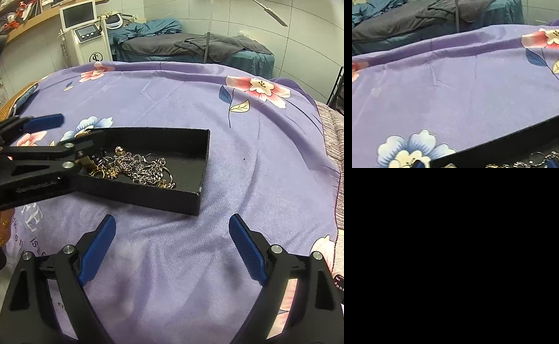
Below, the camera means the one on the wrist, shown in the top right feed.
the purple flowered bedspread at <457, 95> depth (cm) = 31.6
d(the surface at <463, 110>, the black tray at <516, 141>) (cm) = 12.0
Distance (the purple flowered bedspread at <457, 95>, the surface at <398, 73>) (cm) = 19.7
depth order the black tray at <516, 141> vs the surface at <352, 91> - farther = surface at <352, 91>
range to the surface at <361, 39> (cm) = 136.3
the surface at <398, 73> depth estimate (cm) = 43.8
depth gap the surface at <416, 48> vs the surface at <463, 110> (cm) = 19.2
